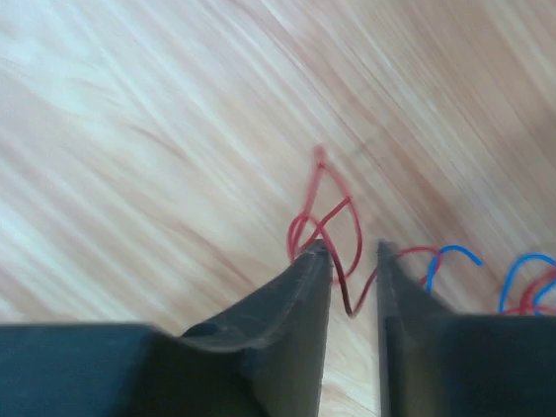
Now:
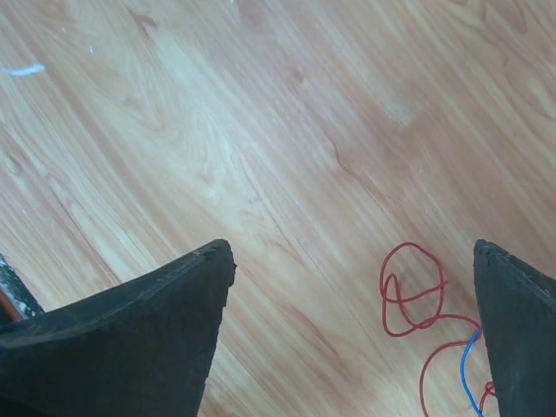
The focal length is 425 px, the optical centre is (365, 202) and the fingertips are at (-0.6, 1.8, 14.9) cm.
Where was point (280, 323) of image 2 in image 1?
[164, 246]
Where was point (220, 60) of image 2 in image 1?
out of view
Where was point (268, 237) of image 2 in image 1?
[128, 123]
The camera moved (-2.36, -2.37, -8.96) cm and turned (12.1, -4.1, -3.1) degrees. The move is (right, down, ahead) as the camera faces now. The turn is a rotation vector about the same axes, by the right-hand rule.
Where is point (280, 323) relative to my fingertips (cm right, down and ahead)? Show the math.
Match in image 1: (164, 246)
Lens distortion: small
Without the rotation = (164, 246) rotated by (-12.1, 4.1, 3.1) degrees = (188, 327)
Disparity in x = 188 - 280 = -92 px
Pixels from centre = 188 - 365 = -177 px
Depth = (focal length * move right - pixels from centre * move ahead) / disparity = (425 * (-2.36) - (-177) * (-8.96)) / (-92) = (-1003 - 1585.92) / (-92) = -2588.92 / (-92) = 28.1 cm
Right of the camera = (x - centre x) * depth / focal length = (280 - 365) * 28.1 / 425 = -5.6 cm
Down from the camera = (y - centre y) * depth / focal length = (323 - 202) * 28.1 / 425 = 8.0 cm
From the fingertips = (right, down, depth) - fingertips = (-5.6, 8.0, 28.1) - (-0.6, 1.8, 14.9) = (-5.0, 6.2, 13.2) cm
Between the fingers? no
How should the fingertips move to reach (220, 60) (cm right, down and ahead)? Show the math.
Match in image 1: out of view, so can't triangulate
Estimated depth ≈ 26.8 cm
Right of the camera = (x - centre x) * depth / focal length = (220 - 365) * 26.8 / 425 = -9.1 cm
Down from the camera = (y - centre y) * depth / focal length = (60 - 202) * 26.8 / 425 = -9.0 cm
From the fingertips = (right, down, depth) - fingertips = (-9.1, -9.0, 26.8) - (-0.6, 1.8, 14.9) = (-8.5, -10.8, 11.9) cm
Between the fingers? no
